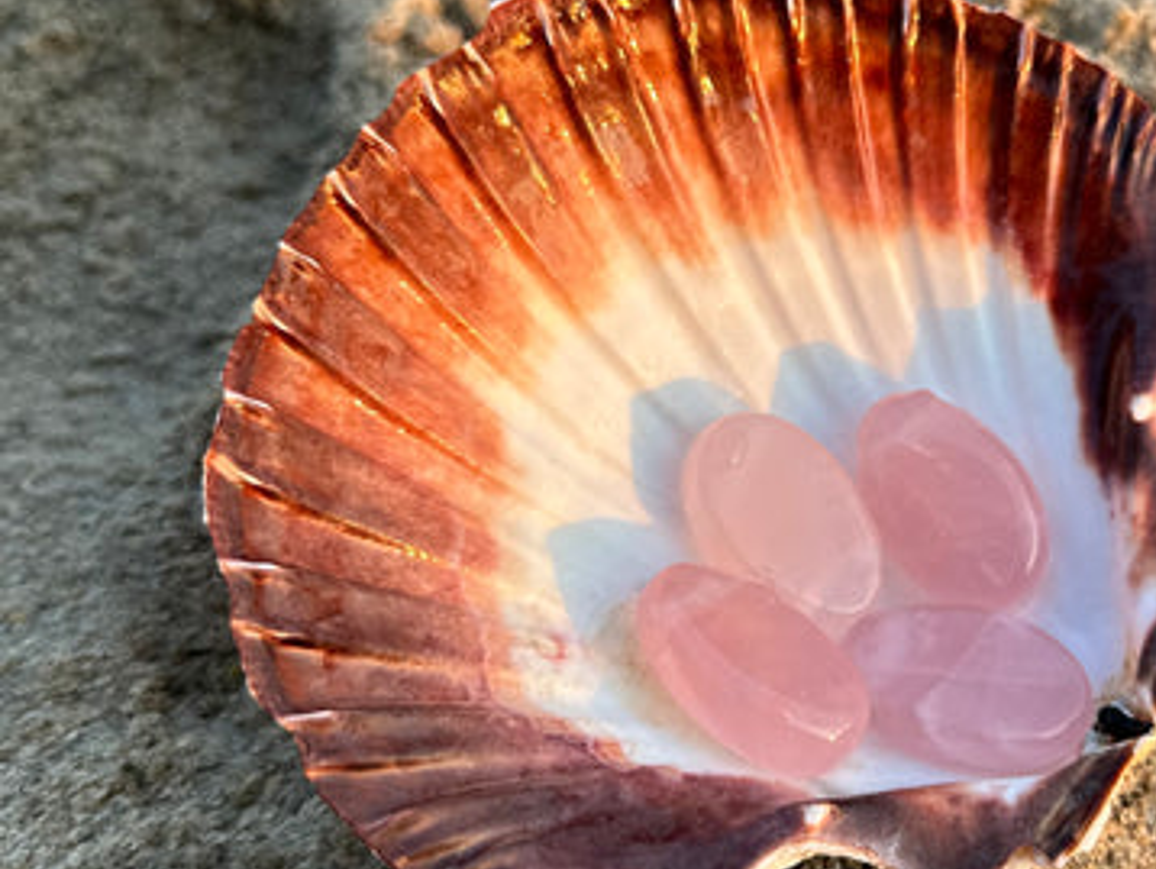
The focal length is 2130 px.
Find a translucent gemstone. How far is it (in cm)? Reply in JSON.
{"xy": [973, 689], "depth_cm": 22.3}
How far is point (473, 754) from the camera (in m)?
0.22
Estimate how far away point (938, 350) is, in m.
0.25
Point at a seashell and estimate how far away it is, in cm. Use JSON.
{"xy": [660, 321], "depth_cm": 25.1}
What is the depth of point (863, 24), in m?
0.25
